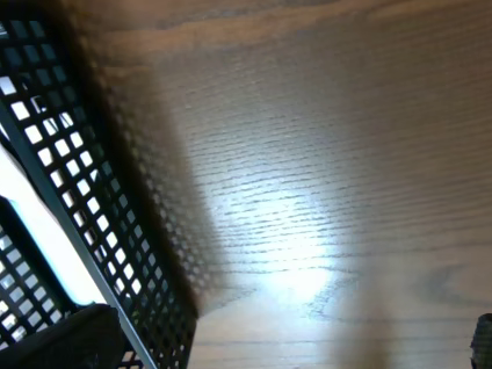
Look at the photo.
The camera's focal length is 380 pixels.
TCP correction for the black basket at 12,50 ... 0.139 m left and 0.062 m up.
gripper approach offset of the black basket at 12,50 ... 0.125 m.
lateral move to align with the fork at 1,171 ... 0.201 m left.
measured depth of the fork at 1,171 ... 0.256 m.
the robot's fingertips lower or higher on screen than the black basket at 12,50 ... Lower.
